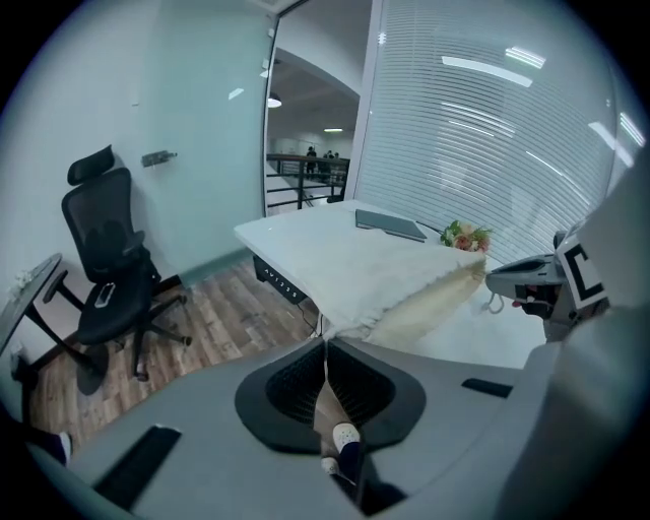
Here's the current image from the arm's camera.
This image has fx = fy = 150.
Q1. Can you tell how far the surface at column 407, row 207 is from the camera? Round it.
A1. Estimated at 0.60 metres.

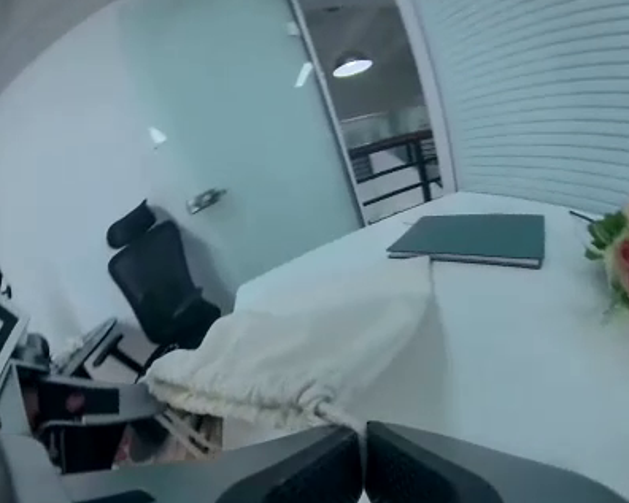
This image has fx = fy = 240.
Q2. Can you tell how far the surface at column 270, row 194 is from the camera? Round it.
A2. Estimated at 1.43 metres.

